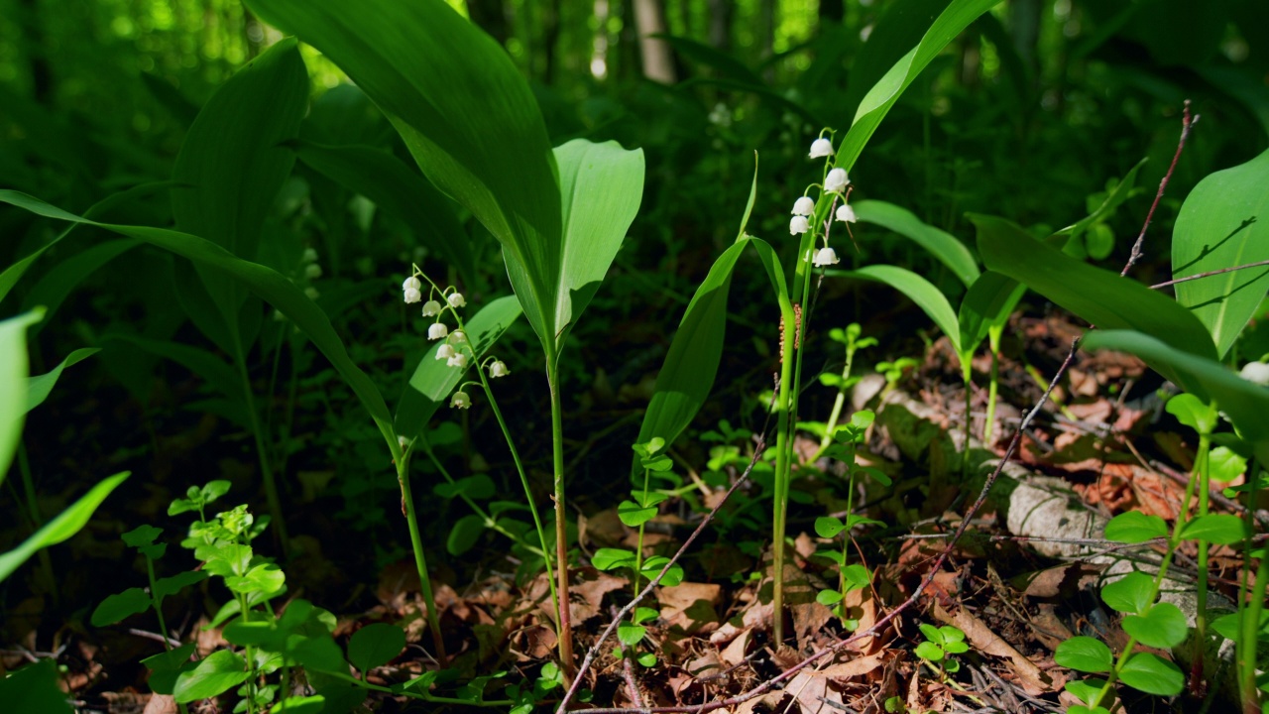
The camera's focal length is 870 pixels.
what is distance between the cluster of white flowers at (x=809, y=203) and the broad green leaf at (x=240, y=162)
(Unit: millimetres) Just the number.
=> 309
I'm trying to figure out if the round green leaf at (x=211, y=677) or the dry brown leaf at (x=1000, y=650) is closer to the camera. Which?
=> round green leaf
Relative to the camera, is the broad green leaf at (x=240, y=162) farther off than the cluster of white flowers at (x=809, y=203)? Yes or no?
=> Yes
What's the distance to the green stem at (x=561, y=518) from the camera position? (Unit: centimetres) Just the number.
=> 37.3
